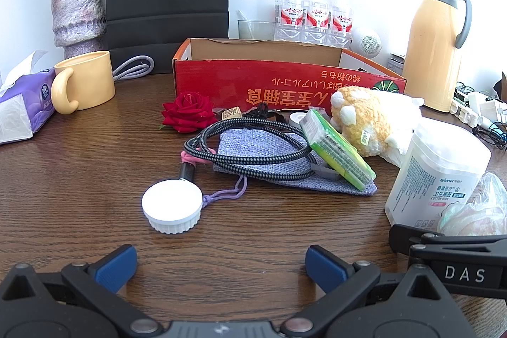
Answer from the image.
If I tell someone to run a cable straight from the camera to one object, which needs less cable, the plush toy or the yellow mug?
the plush toy
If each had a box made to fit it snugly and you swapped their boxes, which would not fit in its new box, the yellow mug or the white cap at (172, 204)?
the yellow mug
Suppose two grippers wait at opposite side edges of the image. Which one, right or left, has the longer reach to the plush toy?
left
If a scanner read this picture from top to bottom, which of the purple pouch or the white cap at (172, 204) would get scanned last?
the white cap
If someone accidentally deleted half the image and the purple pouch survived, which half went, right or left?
right
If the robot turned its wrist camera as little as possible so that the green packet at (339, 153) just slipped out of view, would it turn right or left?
left
